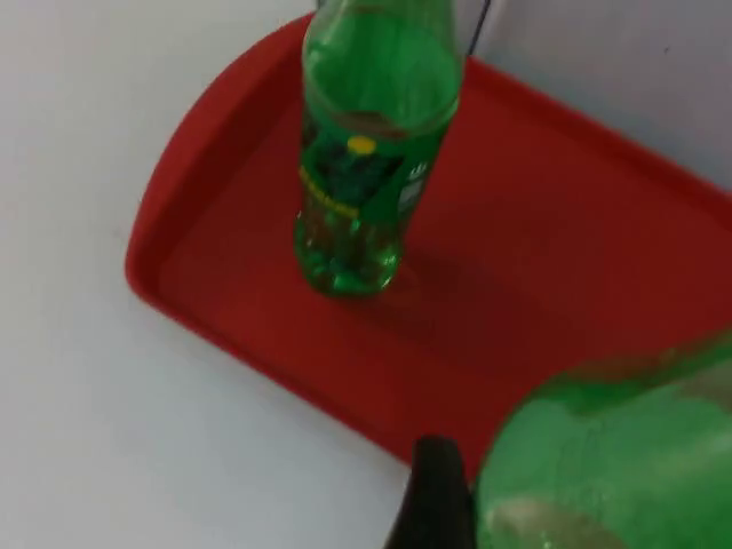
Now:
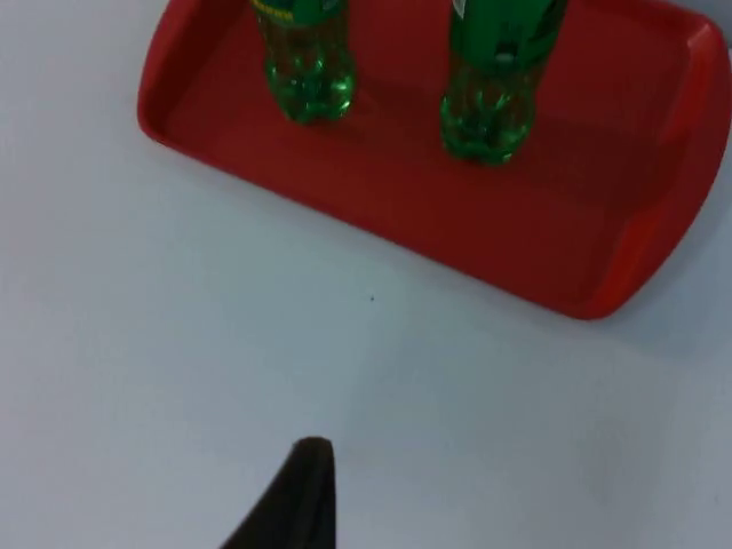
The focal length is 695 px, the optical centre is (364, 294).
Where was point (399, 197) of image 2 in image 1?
[439, 406]
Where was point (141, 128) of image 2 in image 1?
[127, 283]
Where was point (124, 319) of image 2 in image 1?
out of view
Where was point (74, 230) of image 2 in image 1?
[27, 411]
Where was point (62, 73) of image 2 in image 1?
[28, 190]
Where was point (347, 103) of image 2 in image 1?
[384, 280]
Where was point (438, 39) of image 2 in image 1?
[489, 207]
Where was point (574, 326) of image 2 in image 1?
out of view
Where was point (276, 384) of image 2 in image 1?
out of view
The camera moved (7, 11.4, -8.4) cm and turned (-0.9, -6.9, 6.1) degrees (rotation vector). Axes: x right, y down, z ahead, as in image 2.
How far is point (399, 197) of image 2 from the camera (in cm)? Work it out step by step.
Match in image 1: (439, 406)
Lens distortion: small
Without the rotation = (439, 406) rotated by (0.9, 6.9, -6.1) degrees = (536, 384)
Disparity in y = 384 − 197 = 187 px
Pixels from centre = 384 − 294 = 90 px
Depth = (focal length × move down − pixels from centre × move ahead) / disparity = (695 × 11.4 − 90 × (-8.4)) / 187 = (7923 − (-756)) / 187 = 8679 / 187 = 46.4 cm
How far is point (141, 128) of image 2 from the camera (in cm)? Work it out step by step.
Match in image 1: (127, 283)
Lens distortion: small
Without the rotation = (127, 283) rotated by (0.9, 6.9, -6.1) degrees = (217, 293)
Disparity in y = 293 − 128 = 165 px
Pixels from centre = 293 − 294 = -1 px
Depth = (focal length × move down − pixels from centre × move ahead) / disparity = (695 × 11.4 − (-1) × (-8.4)) / 165 = (7923 − 8.4) / 165 = 7914.6 / 165 = 48.0 cm
